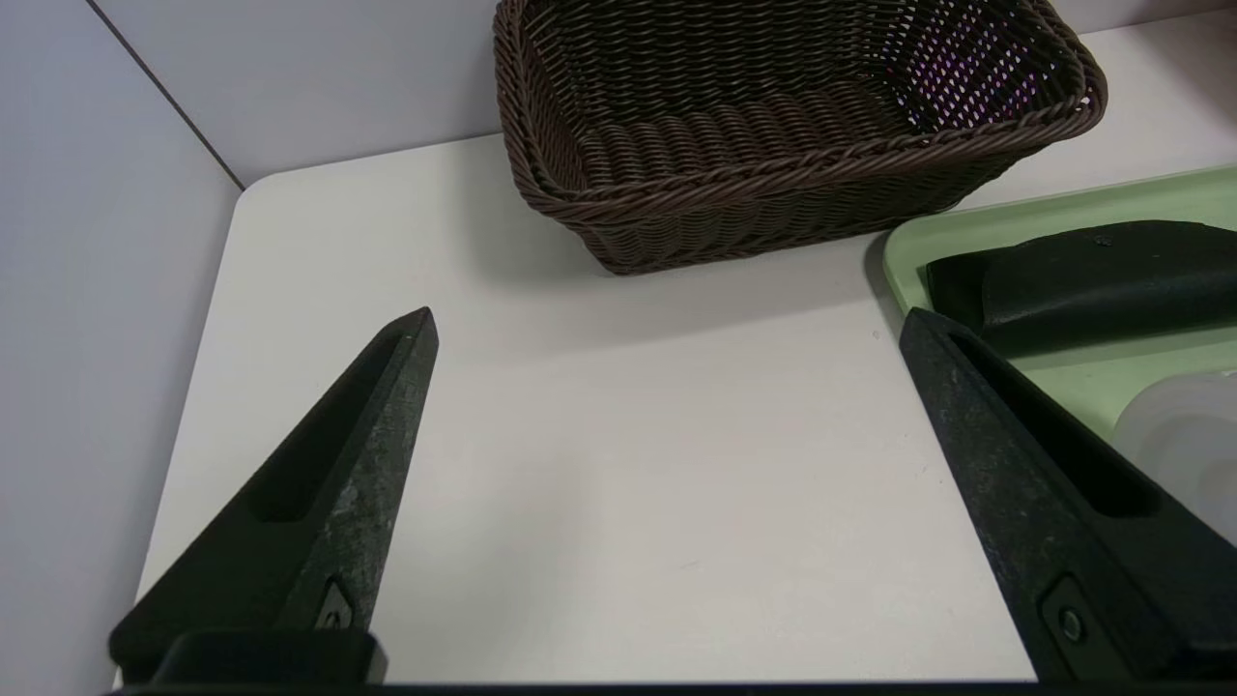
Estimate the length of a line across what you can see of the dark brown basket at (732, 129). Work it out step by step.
Actual size ≈ 27.3 cm
Opposite edges: (504, 137), (1068, 137)
Size in pixels = 1068 - 504 = 564 px
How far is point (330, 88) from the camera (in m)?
0.431
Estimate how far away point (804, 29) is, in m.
0.423
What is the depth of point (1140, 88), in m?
0.441
